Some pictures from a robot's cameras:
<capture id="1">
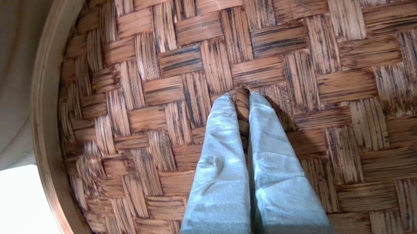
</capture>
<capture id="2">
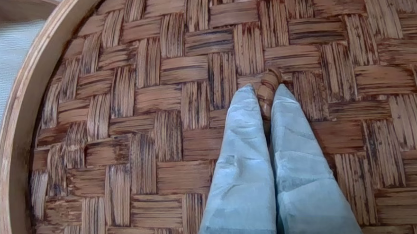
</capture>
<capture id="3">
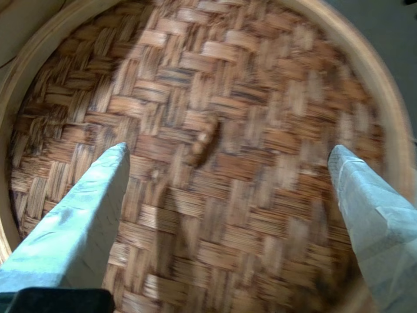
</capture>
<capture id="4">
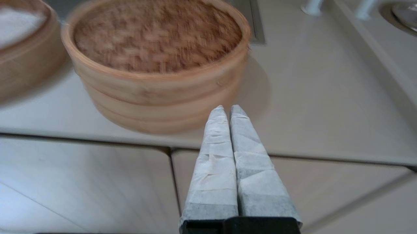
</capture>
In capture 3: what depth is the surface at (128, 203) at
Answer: 16.3 centimetres
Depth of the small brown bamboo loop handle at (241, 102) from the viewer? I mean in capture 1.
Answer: 14.5 centimetres
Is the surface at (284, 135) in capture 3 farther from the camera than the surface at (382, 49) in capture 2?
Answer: Yes
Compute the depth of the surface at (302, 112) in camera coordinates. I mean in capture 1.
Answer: 15.7 centimetres
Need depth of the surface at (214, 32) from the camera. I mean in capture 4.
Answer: 36.5 centimetres
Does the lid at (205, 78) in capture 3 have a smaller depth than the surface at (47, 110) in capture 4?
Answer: Yes
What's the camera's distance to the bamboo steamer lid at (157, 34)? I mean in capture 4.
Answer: 37.1 centimetres
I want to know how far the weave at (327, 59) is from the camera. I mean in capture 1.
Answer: 15.0 centimetres
